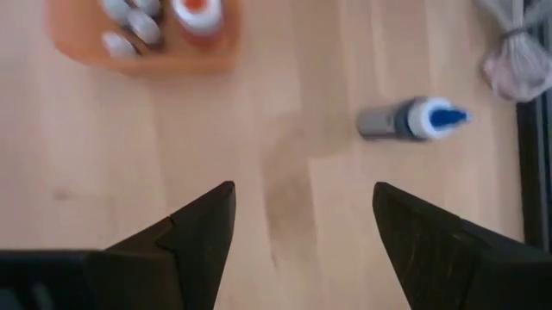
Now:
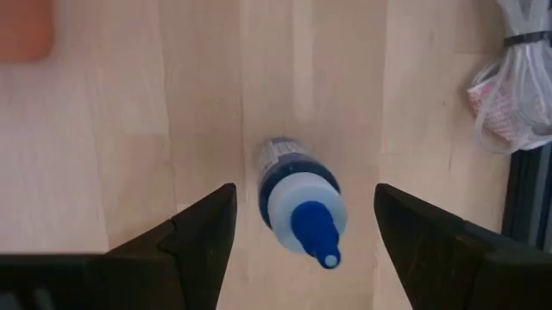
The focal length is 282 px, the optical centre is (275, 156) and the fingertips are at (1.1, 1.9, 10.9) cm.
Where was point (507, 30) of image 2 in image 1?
[501, 29]
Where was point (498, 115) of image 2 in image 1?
[504, 80]
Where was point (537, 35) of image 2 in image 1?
[520, 30]
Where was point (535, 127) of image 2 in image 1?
[530, 83]
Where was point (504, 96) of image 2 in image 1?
[506, 69]
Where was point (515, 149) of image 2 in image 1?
[518, 100]
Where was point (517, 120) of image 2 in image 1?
[518, 82]
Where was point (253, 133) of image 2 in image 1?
[355, 107]
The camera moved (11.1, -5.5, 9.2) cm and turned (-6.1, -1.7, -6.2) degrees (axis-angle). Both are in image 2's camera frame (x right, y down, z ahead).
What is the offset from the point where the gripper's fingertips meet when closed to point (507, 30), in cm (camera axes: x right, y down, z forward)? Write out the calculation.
Match in image 1: (501, 29)
Lens distortion: small
Without the rotation = (501, 29) rotated by (6.1, 1.7, 6.2) degrees = (543, 15)
Parallax in x = 543 − 507 = 36 px
Pixels from centre = 543 − 275 = 268 px
Depth = (focal length × move right − pixels from centre × move ahead) / parallax = (282 × 11.1 − 268 × 9.2) / 36 = (3130.2 − 2465.6) / 36 = 664.6 / 36 = 18.5 cm
Right of the camera ≈ 15.5 cm
Down from the camera ≈ -8.4 cm
Offset = (right, down, depth) − fingertips = (15.5, -8.4, 18.5) − (1.1, 1.9, 10.9) = (14.4, -10.3, 7.6) cm
Would the fingertips close on that exact spot? no
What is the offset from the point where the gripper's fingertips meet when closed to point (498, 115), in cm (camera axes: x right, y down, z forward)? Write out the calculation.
Match in image 1: (504, 80)
Lens distortion: small
Without the rotation = (504, 80) rotated by (6.1, 1.7, 6.2) degrees = (535, 72)
Parallax in y = 72 − 115 = -43 px
Pixels from centre = 72 − 156 = -84 px
Depth = (focal length × move down − pixels from centre × move ahead) / parallax = (282 × (-5.5) − (-84) × 9.2) / (-43) = (-1551 − (-772.8)) / (-43) = -778.2 / (-43) = 18.1 cm
Right of the camera ≈ 14.5 cm
Down from the camera ≈ -2.7 cm
Offset = (right, down, depth) − fingertips = (14.5, -2.7, 18.1) − (1.1, 1.9, 10.9) = (13.4, -4.6, 7.2) cm
Would the fingertips close on that exact spot? no
